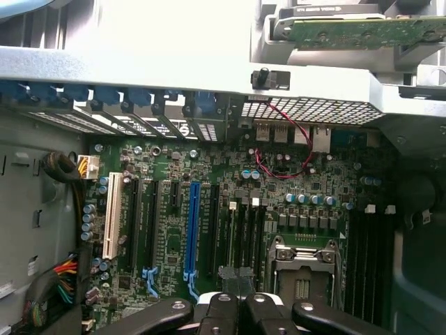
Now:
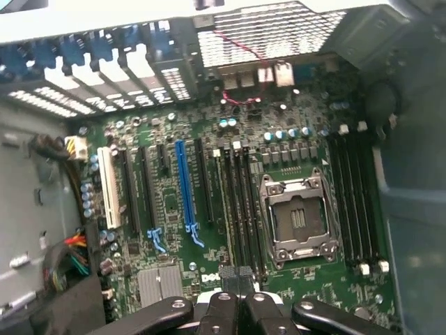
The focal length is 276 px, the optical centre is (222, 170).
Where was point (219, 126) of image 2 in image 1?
[240, 175]
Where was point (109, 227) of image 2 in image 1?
[103, 257]
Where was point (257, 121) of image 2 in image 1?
[281, 178]
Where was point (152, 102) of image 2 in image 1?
[176, 137]
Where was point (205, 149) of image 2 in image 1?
[221, 196]
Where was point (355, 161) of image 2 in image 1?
[374, 242]
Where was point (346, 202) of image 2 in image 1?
[356, 283]
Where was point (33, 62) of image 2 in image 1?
[62, 89]
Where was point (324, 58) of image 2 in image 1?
[366, 130]
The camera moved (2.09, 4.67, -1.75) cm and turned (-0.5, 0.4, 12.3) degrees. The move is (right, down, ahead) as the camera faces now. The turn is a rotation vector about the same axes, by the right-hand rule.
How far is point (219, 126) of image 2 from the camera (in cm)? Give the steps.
In image 1: (240, 175)
Lens distortion: small
Corrected for the turn = (240, 175) rotated by (0.5, -0.4, -12.3) degrees = (238, 169)
Shift in y = 169 - 126 = 43 px
Pixels from centre = 169 - 170 = -1 px
Depth = (focal length * move down - pixels from centre * move ahead) / shift = (276 * 4.67 - (-1) * (-1.75)) / 43 = (1288.92 - 1.75) / 43 = 1287.17 / 43 = 29.9 cm
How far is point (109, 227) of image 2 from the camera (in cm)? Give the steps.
In image 1: (103, 257)
Lens distortion: small
Corrected for the turn = (103, 257) rotated by (0.5, -0.4, -12.3) degrees = (122, 278)
Shift in y = 278 - 227 = 51 px
Pixels from centre = 278 - 170 = 108 px
Depth = (focal length * move down - pixels from centre * move ahead) / shift = (276 * 4.67 - 108 * (-1.75)) / 51 = (1288.92 - (-189)) / 51 = 1477.92 / 51 = 29.0 cm
